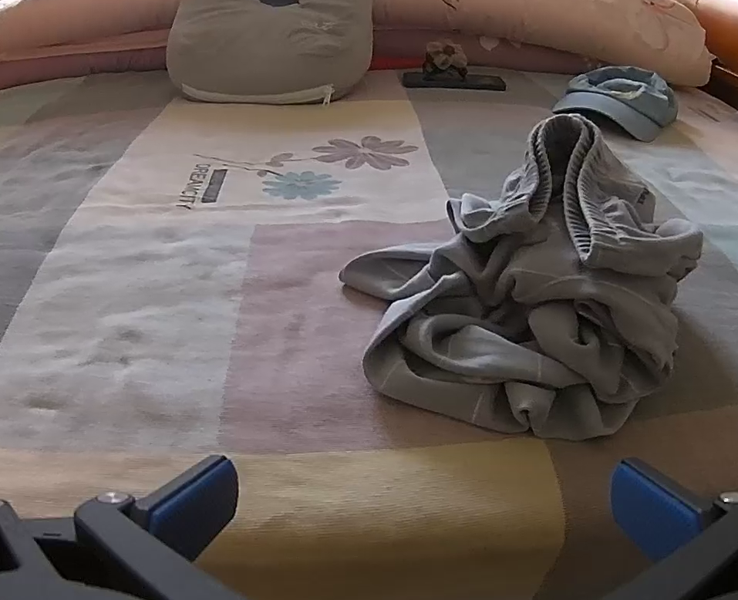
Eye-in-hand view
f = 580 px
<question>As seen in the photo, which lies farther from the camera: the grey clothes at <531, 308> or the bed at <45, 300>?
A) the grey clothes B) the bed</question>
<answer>B) the bed</answer>
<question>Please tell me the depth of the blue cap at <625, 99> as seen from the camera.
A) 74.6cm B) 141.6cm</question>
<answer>A) 74.6cm</answer>
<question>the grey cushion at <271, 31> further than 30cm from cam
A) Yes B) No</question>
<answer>A) Yes</answer>
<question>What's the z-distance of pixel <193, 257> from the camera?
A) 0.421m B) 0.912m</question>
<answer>A) 0.421m</answer>
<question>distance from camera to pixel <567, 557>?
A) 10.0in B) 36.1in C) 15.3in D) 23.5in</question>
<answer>A) 10.0in</answer>
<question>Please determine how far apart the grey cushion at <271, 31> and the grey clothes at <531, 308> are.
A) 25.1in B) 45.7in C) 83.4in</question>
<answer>A) 25.1in</answer>
